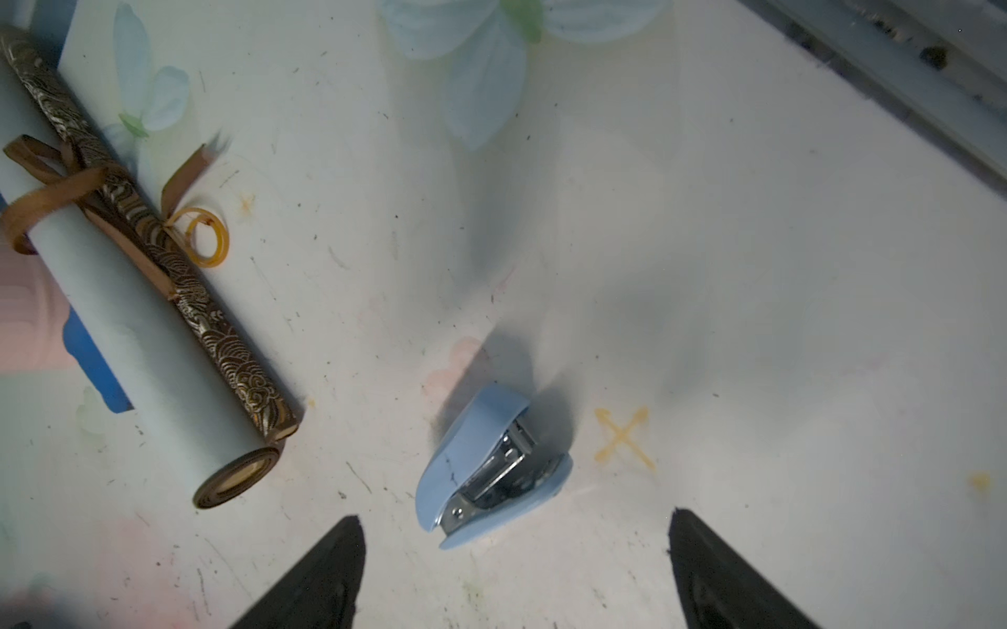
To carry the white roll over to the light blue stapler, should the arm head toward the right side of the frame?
yes
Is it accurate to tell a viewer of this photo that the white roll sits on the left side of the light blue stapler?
yes
